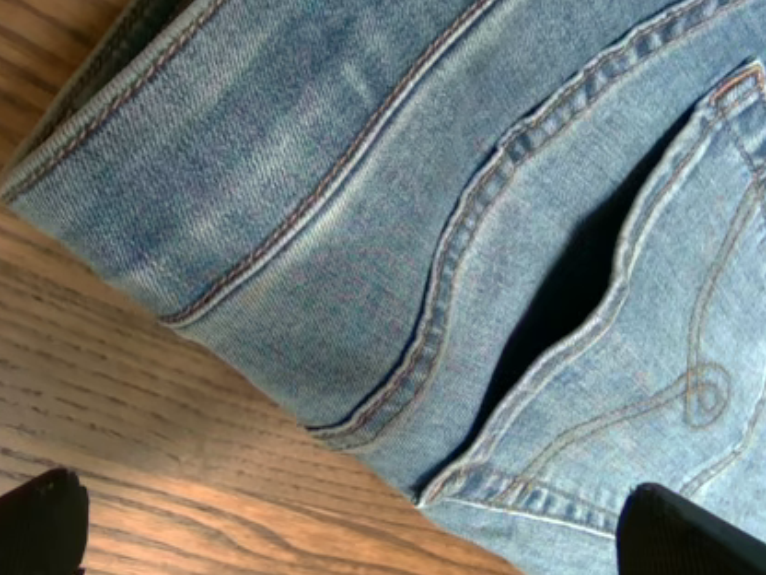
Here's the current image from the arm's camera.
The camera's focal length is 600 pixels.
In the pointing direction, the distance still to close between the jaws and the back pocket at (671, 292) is 9 cm.
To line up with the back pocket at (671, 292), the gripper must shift right.
